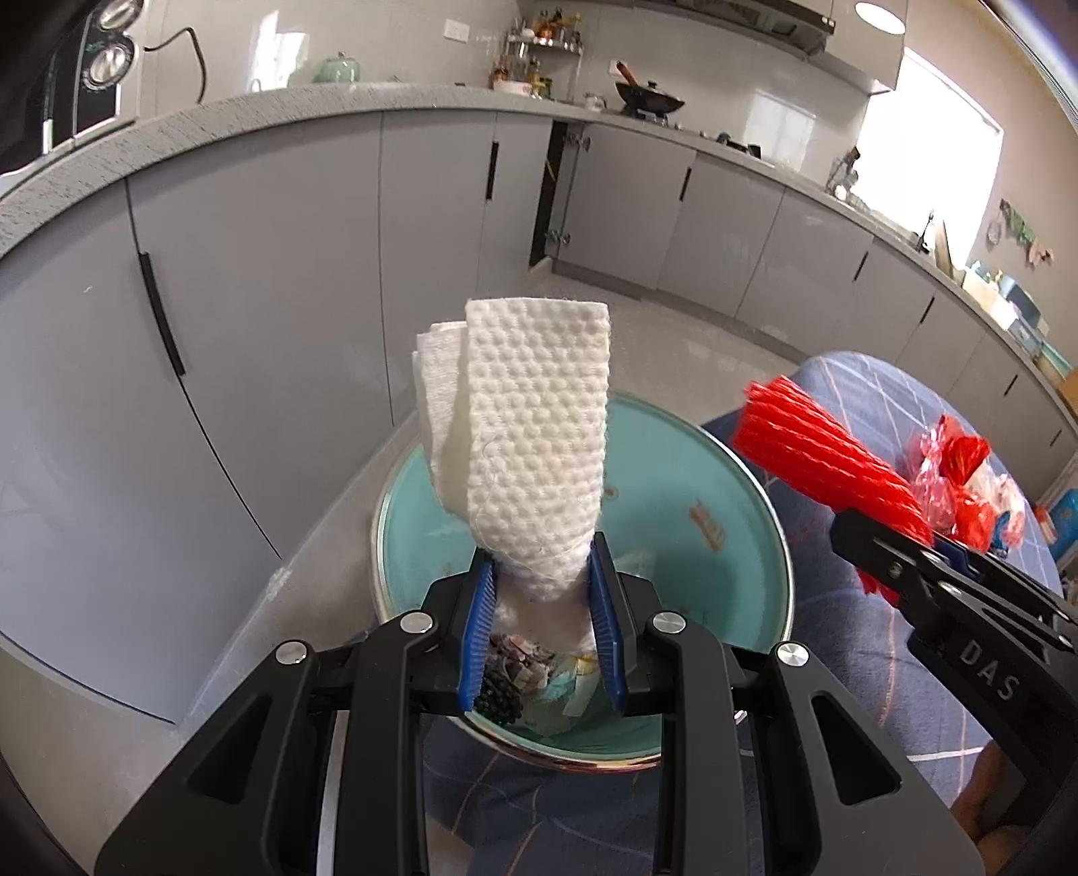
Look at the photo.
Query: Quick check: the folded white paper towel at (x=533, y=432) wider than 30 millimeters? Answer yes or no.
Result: Yes
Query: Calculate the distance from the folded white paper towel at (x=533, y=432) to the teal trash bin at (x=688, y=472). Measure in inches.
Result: Close to 7.9 inches.
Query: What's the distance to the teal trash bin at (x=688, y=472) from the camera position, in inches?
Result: Estimated at 10.6 inches.
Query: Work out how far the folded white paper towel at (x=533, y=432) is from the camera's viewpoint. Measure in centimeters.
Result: Maybe 9.8 centimeters.
